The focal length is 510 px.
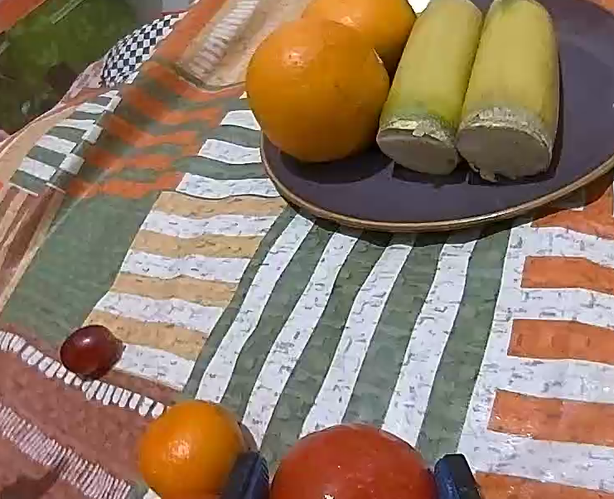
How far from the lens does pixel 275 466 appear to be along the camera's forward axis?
14.5cm

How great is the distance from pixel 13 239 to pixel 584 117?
34.1 centimetres

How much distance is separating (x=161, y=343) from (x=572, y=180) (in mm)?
169

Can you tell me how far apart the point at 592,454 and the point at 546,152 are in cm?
10.6

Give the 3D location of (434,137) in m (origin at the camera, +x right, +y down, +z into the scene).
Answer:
(0.047, -0.044, 0.189)

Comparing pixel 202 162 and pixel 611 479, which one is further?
pixel 202 162

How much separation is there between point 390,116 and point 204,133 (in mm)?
134

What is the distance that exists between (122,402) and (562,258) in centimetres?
17.2

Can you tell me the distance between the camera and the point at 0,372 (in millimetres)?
224

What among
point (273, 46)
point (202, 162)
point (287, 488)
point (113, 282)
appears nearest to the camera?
point (287, 488)

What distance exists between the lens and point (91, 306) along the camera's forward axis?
0.243m

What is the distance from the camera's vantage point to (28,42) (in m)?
1.208

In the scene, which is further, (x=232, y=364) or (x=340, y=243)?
(x=340, y=243)

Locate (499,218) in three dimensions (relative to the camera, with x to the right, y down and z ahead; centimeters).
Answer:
(6.5, -1.2, 16.7)

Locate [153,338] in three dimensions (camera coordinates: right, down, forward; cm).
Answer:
(-6.4, 3.5, 20.5)

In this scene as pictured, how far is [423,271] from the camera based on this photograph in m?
0.174

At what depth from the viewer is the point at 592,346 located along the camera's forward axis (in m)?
0.130

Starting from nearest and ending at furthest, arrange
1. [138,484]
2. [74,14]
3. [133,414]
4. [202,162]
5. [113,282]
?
[138,484], [133,414], [113,282], [202,162], [74,14]

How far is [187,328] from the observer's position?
0.660ft

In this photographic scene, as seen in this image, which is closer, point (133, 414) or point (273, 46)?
point (133, 414)

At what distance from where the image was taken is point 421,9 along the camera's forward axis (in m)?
0.275

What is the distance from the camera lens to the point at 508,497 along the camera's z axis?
0.114 m

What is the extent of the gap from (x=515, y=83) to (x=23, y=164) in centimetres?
36.2
